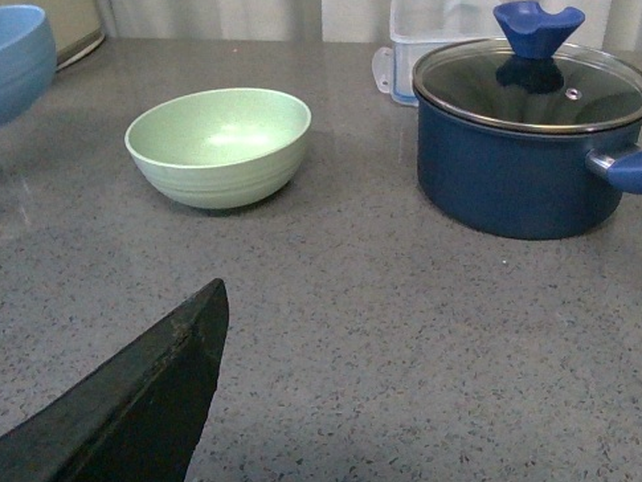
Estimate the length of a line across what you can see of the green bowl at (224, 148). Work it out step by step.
Actual span ≈ 12.2 cm
Edges: (127, 148), (306, 148)
Apparent span = 306 − 127 = 179 px
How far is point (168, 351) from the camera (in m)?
0.077
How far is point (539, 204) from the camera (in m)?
0.334
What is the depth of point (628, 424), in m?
0.237
